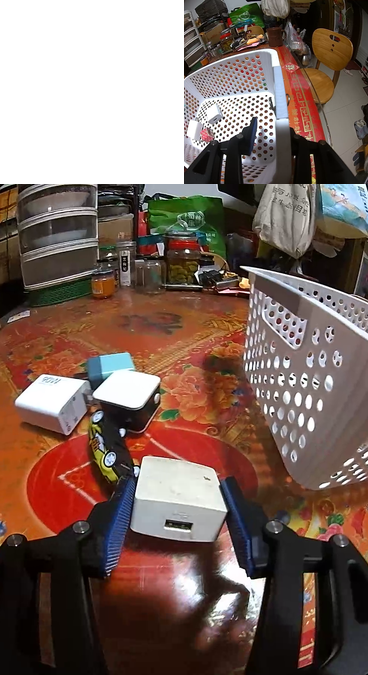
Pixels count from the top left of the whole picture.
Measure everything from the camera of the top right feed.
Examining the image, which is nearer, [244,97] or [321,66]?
[244,97]

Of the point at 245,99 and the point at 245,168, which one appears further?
the point at 245,99

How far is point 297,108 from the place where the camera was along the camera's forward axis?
0.684 ft

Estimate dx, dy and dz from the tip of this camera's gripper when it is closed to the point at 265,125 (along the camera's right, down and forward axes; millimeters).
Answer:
(-12, 29, 55)

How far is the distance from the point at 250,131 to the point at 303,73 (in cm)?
26.9

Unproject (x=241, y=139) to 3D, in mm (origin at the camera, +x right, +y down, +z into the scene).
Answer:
(-32, 45, 67)

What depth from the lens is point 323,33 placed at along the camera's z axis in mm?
564

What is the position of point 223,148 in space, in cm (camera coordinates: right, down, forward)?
(-4.8, 5.3, 5.7)

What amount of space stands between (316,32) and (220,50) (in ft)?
2.71

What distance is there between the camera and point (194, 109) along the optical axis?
19.6 cm

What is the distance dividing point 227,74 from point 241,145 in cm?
17.8

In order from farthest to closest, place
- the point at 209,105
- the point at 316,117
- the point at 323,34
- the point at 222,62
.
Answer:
the point at 323,34, the point at 209,105, the point at 316,117, the point at 222,62

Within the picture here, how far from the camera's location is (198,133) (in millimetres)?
149

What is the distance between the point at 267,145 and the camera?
0.15m

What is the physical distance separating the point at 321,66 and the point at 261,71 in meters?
1.62

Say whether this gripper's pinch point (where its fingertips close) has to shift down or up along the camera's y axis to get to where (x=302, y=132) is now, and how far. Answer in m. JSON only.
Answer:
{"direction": "down", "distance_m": 0.043}

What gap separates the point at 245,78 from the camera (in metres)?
0.20

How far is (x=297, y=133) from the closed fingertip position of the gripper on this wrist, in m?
0.09

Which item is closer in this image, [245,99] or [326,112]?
[245,99]

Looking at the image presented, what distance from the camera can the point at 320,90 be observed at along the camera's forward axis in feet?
2.31

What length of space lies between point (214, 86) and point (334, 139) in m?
1.15

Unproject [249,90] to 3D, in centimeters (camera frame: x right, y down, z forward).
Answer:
(-7.3, -0.6, 23.4)

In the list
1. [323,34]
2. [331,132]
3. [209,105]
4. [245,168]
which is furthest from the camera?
[331,132]

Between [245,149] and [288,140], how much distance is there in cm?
3.9

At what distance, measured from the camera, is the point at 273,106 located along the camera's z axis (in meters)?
0.20

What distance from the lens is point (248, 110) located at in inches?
8.10

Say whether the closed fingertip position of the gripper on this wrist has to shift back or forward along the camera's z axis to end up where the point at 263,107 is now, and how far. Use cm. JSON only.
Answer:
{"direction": "forward", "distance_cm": 8.2}
